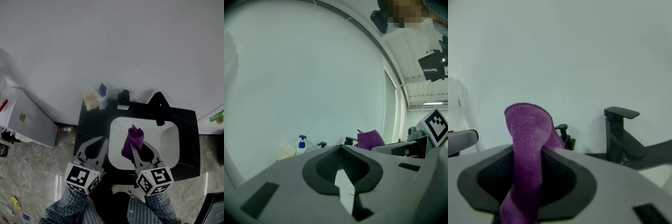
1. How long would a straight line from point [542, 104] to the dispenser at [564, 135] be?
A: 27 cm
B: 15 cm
B
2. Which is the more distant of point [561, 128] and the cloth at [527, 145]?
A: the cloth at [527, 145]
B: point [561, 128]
B
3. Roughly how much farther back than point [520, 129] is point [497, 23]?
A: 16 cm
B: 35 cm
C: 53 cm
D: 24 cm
D
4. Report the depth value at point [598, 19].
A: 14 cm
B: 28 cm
B
